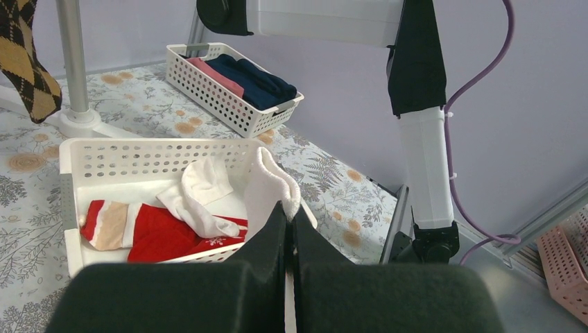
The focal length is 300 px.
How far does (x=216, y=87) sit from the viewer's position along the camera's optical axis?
65.3cm

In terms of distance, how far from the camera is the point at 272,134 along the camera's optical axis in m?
0.744

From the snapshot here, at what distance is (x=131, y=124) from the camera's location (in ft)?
1.844

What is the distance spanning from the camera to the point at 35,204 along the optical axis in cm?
37.8

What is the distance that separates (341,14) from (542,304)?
2.504ft

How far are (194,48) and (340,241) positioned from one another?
59.5 centimetres

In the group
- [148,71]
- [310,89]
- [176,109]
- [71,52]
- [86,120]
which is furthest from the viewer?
[310,89]

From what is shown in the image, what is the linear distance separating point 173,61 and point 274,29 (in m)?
0.426

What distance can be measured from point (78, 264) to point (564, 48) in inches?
33.28

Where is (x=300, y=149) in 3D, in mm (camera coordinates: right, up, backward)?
(12, 50, -741)

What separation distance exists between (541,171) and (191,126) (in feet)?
2.586

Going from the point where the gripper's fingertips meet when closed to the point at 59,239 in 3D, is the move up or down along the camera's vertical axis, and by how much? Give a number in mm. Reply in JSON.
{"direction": "down", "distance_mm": 66}

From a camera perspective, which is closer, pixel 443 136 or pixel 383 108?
pixel 443 136

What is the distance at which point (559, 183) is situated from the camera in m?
0.664

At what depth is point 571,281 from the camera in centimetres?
65.8

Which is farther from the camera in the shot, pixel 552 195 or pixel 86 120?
pixel 552 195

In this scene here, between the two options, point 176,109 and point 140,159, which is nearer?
point 140,159

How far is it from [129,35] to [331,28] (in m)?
0.573

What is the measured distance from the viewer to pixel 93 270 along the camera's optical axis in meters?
0.034

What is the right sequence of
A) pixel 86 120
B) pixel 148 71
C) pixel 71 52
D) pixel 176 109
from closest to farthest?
pixel 71 52
pixel 86 120
pixel 176 109
pixel 148 71

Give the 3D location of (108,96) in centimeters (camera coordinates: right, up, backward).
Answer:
(-37.9, 14.9, -59.7)

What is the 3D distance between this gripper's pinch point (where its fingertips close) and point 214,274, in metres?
0.116

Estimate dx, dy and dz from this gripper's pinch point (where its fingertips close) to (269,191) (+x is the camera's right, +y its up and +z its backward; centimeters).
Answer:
(-1.1, 0.8, -0.1)

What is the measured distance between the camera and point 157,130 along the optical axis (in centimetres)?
57.9

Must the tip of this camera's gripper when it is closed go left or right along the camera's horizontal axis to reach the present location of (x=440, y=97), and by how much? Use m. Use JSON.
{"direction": "right", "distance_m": 0.169}

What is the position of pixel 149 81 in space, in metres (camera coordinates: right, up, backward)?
(-0.345, 0.208, -0.698)

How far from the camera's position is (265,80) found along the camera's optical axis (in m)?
0.778
